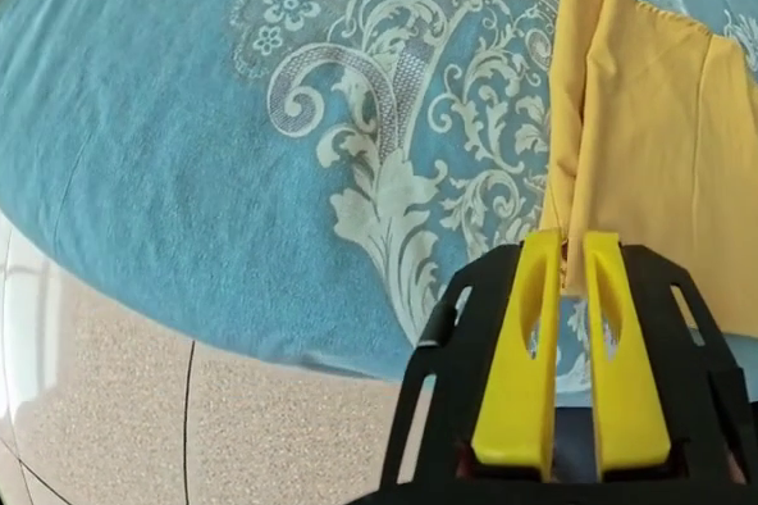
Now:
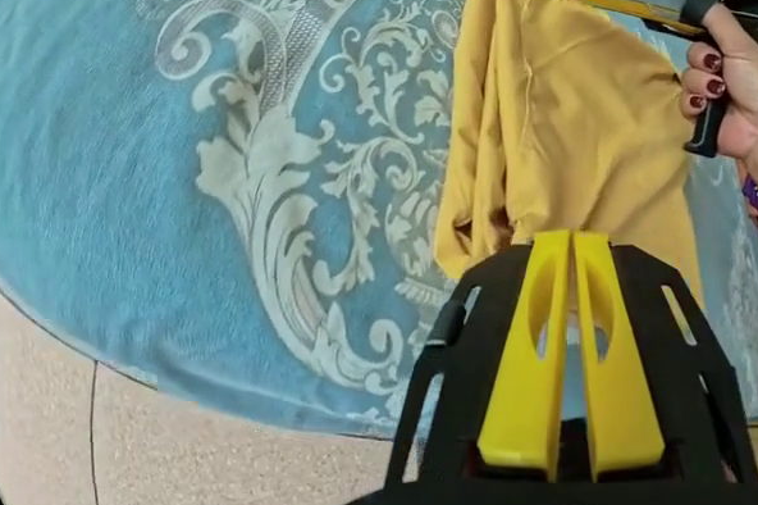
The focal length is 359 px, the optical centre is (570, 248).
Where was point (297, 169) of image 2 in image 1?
[419, 209]
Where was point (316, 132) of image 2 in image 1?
[432, 173]
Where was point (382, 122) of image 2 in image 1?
[487, 156]
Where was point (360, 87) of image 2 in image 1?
[466, 124]
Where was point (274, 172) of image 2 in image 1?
[400, 214]
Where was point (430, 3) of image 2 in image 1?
[523, 22]
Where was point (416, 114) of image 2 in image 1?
[517, 143]
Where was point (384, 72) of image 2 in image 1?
[486, 105]
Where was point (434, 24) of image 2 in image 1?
[528, 47]
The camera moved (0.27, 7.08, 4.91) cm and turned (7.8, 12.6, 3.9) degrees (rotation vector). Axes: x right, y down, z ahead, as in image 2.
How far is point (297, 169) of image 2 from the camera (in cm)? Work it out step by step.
Same point in image 1: (419, 209)
Lens distortion: too large to triangulate
Depth ≈ 20.8 cm
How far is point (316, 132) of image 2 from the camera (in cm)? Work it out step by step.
Same point in image 1: (432, 173)
Lens distortion: too large to triangulate
Depth ≈ 22.3 cm
